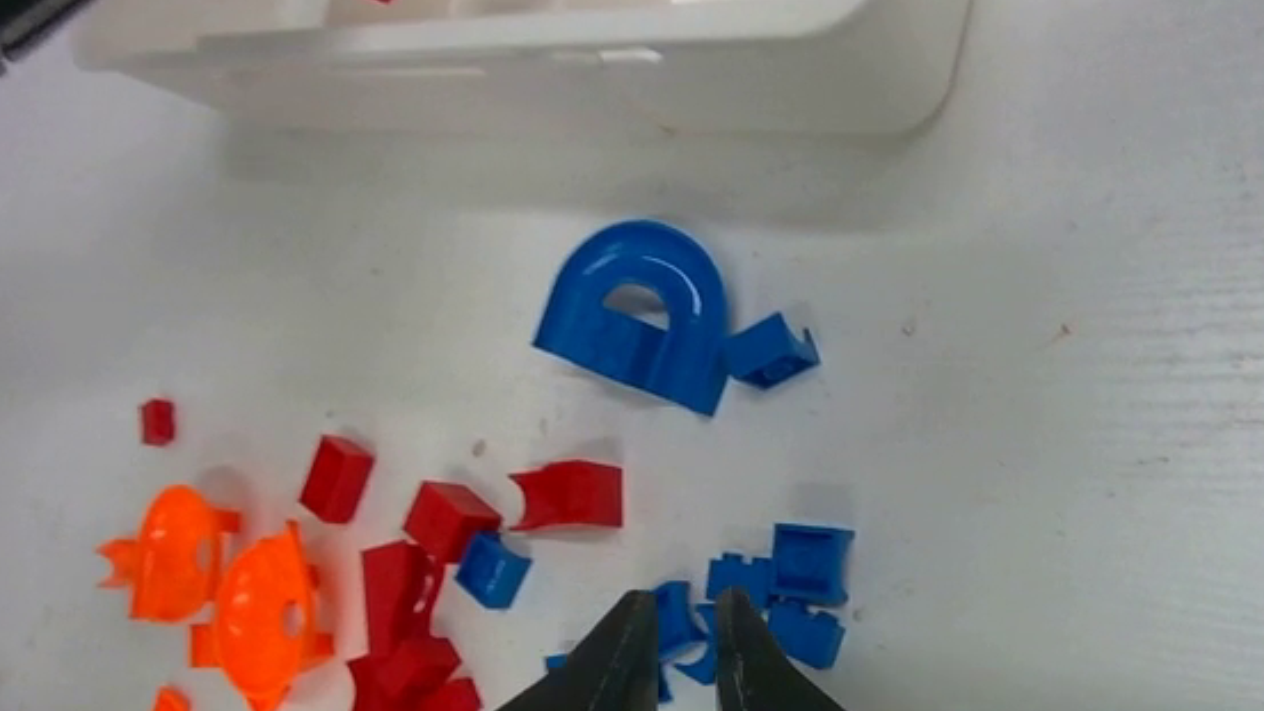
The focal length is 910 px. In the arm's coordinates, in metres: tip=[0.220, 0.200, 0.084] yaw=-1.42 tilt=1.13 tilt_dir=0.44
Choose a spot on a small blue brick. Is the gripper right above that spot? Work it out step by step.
Small blue brick: pixel (766, 353)
Spot straight below the gripper: (829, 616)
Gap right in the picture ≈ -0.006 m
Gap up in the picture ≈ 0.058 m
Picture right, in the arm's axes = (cos(yaw), sin(yaw)) = (cos(-1.42), sin(-1.42)) = (0.150, -0.989)
Picture up, in the arm's axes = (-sin(yaw), cos(yaw)) = (0.989, 0.150)
Move = gap right × picture right + gap up × picture up = -0.006 × (0.150, -0.989) + 0.058 × (0.989, 0.150) = (0.056, 0.015) m
Target = tip + move = (0.220, 0.200) + (0.056, 0.015) = (0.276, 0.215) m
Distance to move = √(0.056² + 0.015²) = 0.058 m
Lined up (within 0.02 m)? 0.058 ≥ 0.02, so no
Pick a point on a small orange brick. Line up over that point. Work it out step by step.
Small orange brick: pixel (172, 707)
Spot straight below the gripper: (829, 616)
Gap right in the picture ≈ -0.261 m
Gap up in the picture ≈ -0.026 m
Picture right, in the arm's axes = (cos(yaw), sin(yaw)) = (cos(-1.42), sin(-1.42)) = (0.150, -0.989)
Picture up, in the arm's axes = (-sin(yaw), cos(yaw)) = (0.989, 0.150)
Move = gap right × picture right + gap up × picture up = -0.261 × (0.150, -0.989) + (-0.026) × (0.989, 0.150) = (-0.065, 0.254) m
Target = tip + move = (0.220, 0.200) + (-0.065, 0.254) = (0.155, 0.454) m
Distance to move = √((-0.065)² + 0.254²) = 0.262 m
Lined up to begin with (within 0.02 m)? 0.262 ≥ 0.02, so no
